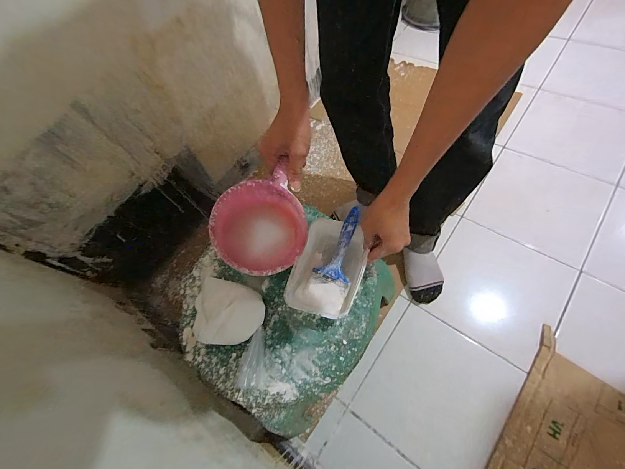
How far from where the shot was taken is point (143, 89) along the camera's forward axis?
2.010 feet

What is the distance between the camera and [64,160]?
57.2 centimetres

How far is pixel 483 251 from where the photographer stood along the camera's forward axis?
2.748ft

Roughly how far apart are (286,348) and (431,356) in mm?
409

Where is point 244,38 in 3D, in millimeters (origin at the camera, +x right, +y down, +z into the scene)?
(-180, -518, 755)

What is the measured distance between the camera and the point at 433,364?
69.6cm

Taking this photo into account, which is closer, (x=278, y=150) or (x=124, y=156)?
(x=278, y=150)

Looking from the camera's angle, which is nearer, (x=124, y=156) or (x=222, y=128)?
(x=124, y=156)

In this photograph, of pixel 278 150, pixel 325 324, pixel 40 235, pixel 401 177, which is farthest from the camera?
pixel 40 235

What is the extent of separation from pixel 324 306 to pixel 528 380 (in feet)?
1.672

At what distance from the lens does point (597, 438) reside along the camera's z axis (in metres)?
0.556

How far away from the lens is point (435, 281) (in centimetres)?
75.3

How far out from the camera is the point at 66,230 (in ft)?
2.061

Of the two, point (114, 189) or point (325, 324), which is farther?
point (114, 189)

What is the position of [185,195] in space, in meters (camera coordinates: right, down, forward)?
(-0.375, -0.116, 0.843)

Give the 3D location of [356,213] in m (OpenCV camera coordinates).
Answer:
(0.078, -0.037, 0.514)

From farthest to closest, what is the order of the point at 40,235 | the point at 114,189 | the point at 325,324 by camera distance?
the point at 114,189, the point at 40,235, the point at 325,324

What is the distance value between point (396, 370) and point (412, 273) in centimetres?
24.6

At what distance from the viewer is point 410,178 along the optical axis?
1.242 feet

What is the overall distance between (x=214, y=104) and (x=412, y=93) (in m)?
0.811

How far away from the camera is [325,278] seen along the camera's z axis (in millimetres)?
508

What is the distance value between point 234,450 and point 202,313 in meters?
0.231

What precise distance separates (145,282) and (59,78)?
0.563m
